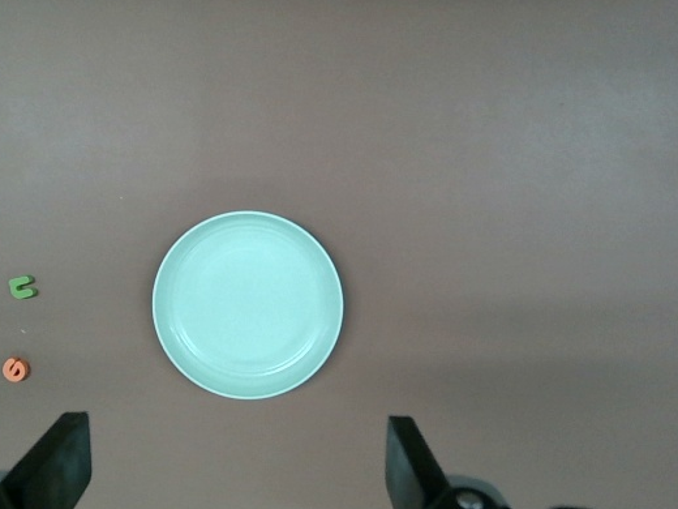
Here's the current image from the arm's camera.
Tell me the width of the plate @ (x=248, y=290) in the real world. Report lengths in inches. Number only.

7.8

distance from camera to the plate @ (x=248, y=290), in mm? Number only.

542

